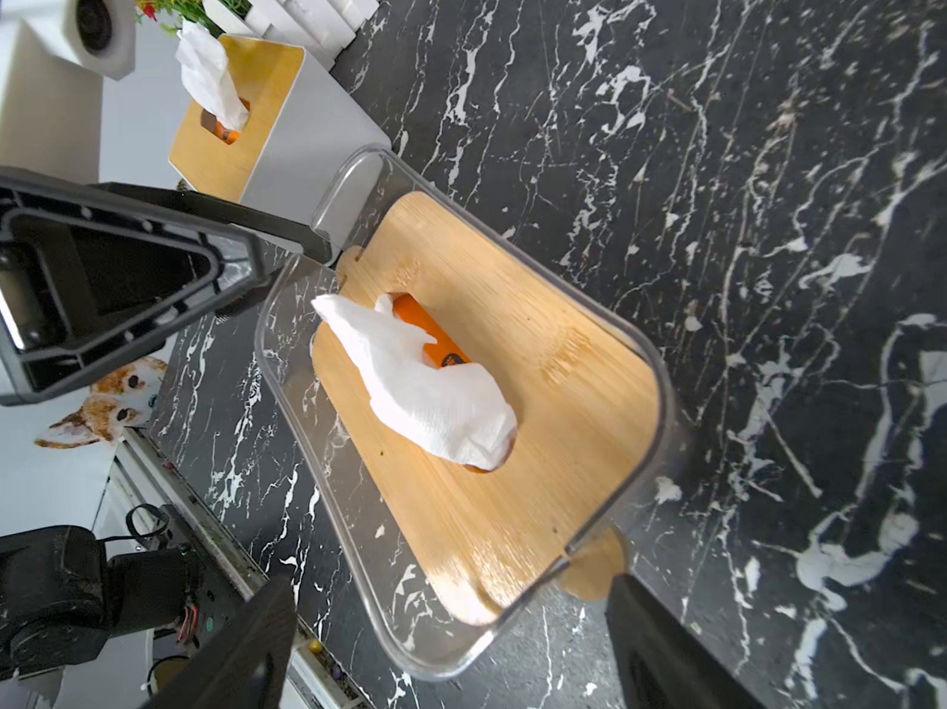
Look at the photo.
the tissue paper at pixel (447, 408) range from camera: 14.5 centimetres.
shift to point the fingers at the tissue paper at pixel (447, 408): Left: 0.3 centimetres, up: 1.0 centimetres.
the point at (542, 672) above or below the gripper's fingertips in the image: Below.
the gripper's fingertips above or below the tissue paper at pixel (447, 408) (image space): Below.
